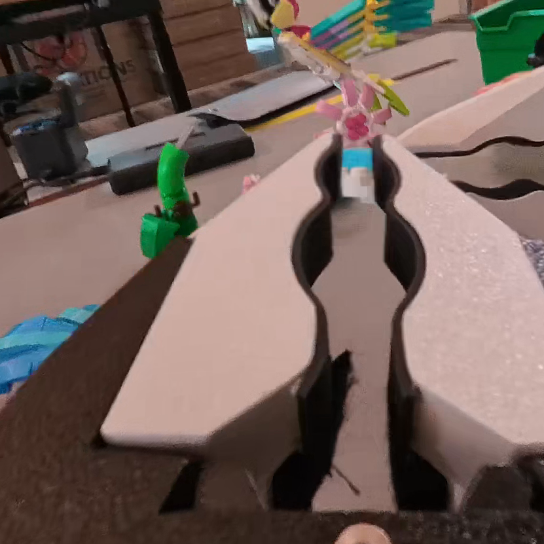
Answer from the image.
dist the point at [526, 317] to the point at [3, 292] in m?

I'd say 0.367 m.

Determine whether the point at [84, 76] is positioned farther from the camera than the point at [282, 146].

yep

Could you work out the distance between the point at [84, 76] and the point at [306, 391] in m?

It's about 4.166 m.

